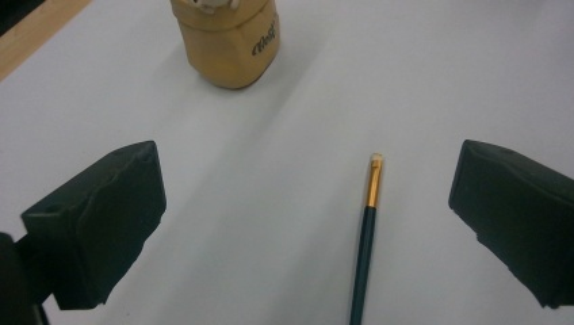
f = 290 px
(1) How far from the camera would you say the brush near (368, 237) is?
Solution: 187 mm
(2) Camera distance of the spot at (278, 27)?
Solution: 252 mm
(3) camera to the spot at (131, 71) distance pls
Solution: 280 mm
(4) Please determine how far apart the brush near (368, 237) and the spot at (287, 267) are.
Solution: 55 mm
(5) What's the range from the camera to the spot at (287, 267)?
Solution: 189 mm
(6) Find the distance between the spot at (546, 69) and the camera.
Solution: 234 mm
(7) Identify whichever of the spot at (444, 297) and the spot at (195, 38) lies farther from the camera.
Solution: The spot at (195, 38)
